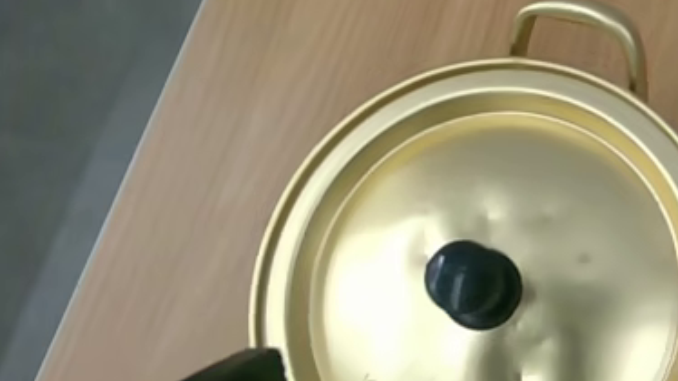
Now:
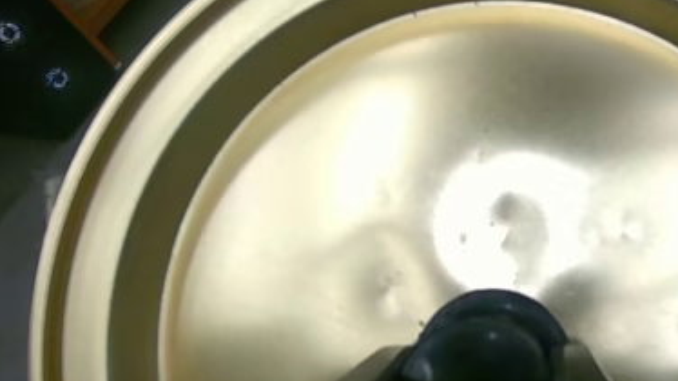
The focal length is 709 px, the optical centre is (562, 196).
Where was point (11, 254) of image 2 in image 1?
out of view
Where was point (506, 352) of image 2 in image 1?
moved
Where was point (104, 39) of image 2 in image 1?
out of view
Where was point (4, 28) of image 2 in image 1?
out of view
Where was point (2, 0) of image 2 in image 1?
out of view
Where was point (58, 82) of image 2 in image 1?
out of view
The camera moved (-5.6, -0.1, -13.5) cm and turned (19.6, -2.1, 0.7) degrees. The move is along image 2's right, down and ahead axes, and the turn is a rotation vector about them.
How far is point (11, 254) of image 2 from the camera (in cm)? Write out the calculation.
Same point in image 1: out of view, so can't triangulate
Depth ~ 167.1 cm
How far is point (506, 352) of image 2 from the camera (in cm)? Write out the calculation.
Same point in image 1: it moved, so can't triangulate
Depth ~ 11.4 cm
